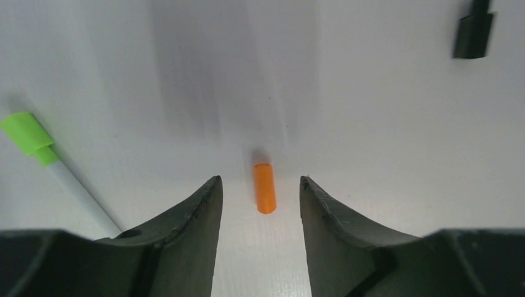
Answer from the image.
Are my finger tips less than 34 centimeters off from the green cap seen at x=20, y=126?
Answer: Yes.
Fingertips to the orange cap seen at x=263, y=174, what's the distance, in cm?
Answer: 2.0 centimeters.
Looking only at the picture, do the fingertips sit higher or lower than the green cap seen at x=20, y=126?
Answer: Lower.
